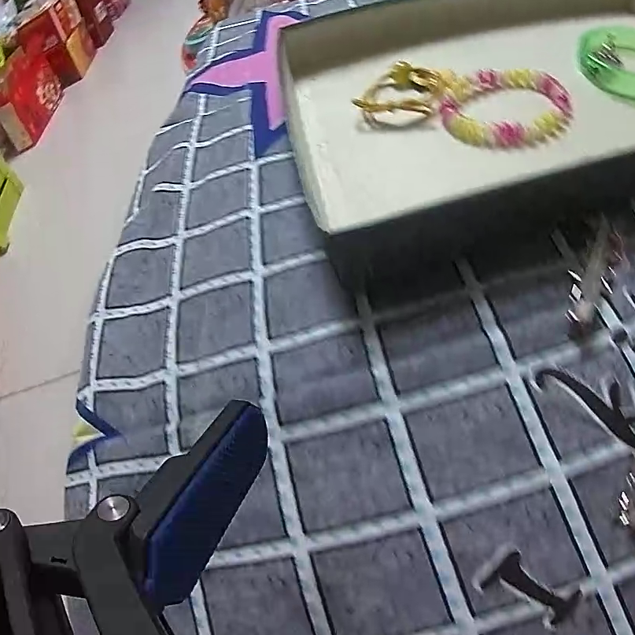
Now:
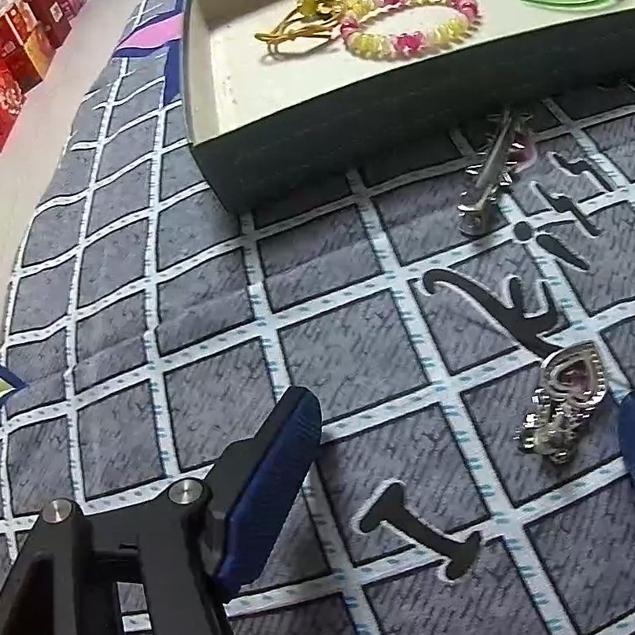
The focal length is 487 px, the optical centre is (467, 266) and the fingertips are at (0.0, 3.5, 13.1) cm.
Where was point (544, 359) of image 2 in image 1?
out of view
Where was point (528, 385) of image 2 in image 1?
[622, 471]
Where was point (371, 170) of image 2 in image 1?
[481, 263]
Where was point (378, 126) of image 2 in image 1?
[493, 226]
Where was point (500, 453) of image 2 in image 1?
[597, 526]
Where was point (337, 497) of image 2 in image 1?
[461, 560]
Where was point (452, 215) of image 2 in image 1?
[559, 317]
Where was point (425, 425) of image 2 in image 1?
[537, 502]
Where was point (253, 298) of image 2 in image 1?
[378, 381]
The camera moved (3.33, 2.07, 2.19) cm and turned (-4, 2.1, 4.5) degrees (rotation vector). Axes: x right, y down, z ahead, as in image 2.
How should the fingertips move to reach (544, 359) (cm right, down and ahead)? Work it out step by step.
Match in image 1: out of view, so can't triangulate
Depth ≈ 13.0 cm
Right of the camera = (x - centre x) × depth / focal length = (544 - 467) × 13.0 / 487 = 2.1 cm
Down from the camera = (y - centre y) × depth / focal length = (359 - 266) × 13.0 / 487 = 2.5 cm
Offset = (right, down, depth) - fingertips = (2.1, 2.5, 13.0) - (0.0, 3.5, 13.1) = (2.1, -1.0, -0.1) cm
Would closing now pinch that exact spot? maybe
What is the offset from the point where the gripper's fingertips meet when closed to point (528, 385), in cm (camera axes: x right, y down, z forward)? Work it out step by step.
Match in image 1: (622, 471)
Lens distortion: too large to triangulate
Depth ≈ 12.8 cm
Right of the camera = (x - centre x) × depth / focal length = (528 - 467) × 12.8 / 487 = 1.6 cm
Down from the camera = (y - centre y) × depth / focal length = (385 - 266) × 12.8 / 487 = 3.1 cm
Offset = (right, down, depth) - fingertips = (1.6, 3.1, 12.8) - (0.0, 3.5, 13.1) = (1.6, -0.4, -0.3) cm
Would closing now pinch that exact spot? yes
